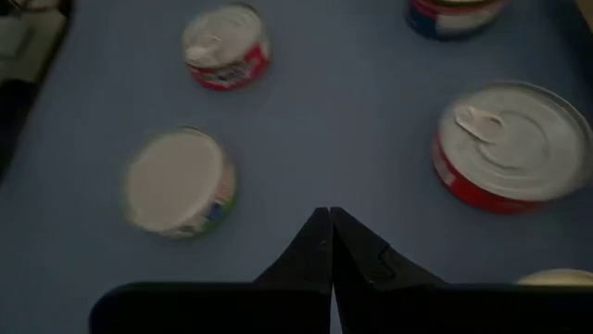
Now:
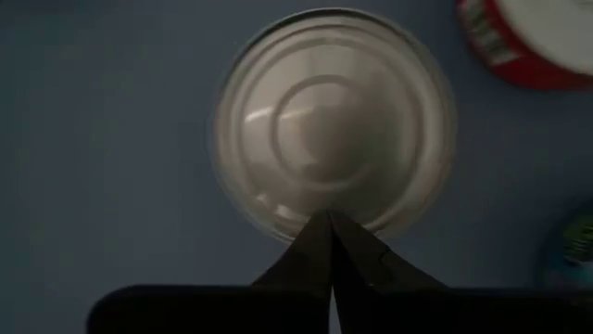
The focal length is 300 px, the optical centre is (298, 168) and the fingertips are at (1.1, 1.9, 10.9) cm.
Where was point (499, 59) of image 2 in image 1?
[448, 181]
